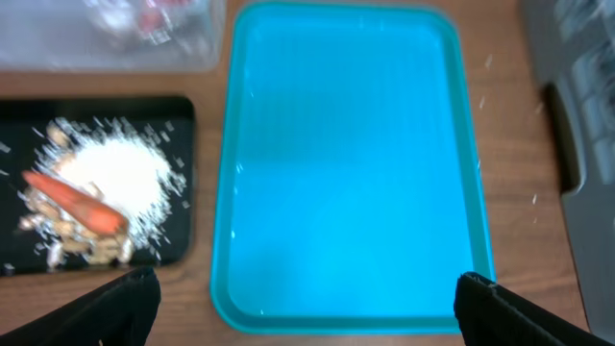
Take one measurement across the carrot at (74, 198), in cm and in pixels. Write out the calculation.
Actual size: about 2.3 cm
Edges: (67, 212), (79, 190)
Size in pixels = sqrt((79 - 67)^2 + (212 - 190)^2) = 25 px
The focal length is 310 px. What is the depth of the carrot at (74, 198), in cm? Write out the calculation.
Distance = focal length * actual size / size in pixels = 310 * 2.3 / 25 = 28.5 cm
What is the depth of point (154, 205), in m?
0.344
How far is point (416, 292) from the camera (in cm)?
33.9
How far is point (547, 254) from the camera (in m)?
0.362
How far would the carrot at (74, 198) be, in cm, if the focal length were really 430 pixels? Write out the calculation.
Distance = focal length * actual size / size in pixels = 430 * 2.3 / 25 = 39.6 cm
